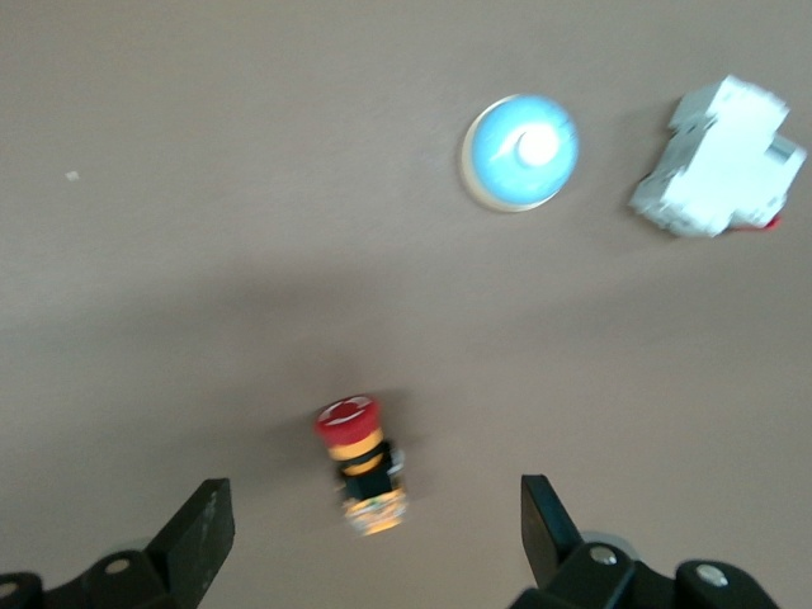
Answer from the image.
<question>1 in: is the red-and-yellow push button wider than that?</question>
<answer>Yes</answer>
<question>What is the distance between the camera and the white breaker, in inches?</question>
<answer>10.7 in</answer>
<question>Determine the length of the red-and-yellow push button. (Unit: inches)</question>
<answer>3.2 in</answer>
